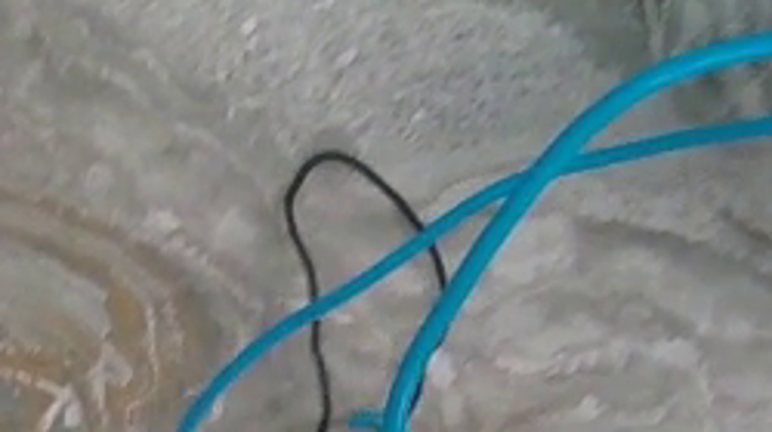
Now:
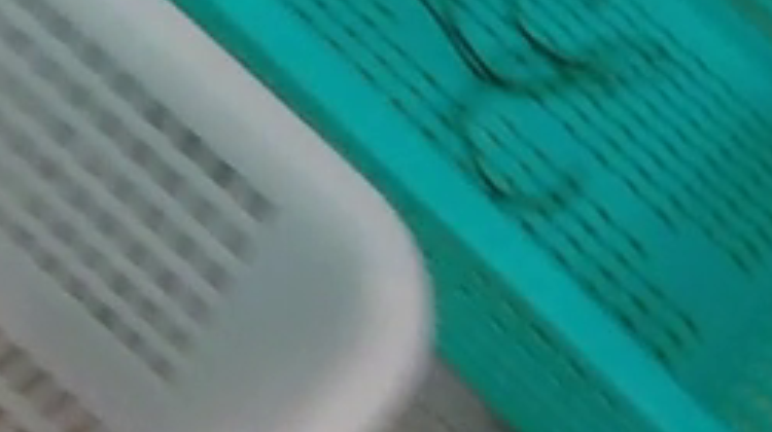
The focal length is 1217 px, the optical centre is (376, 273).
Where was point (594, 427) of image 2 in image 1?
out of view
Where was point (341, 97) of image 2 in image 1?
out of view
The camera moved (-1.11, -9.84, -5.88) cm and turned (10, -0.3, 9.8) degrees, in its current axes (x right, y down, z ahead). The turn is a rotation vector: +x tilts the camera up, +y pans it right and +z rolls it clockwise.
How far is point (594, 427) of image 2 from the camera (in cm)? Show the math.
Match in image 1: out of view, so can't triangulate
Estimated depth ≈ 31.7 cm
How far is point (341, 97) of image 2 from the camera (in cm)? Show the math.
Match in image 1: out of view, so can't triangulate
Estimated depth ≈ 27.7 cm
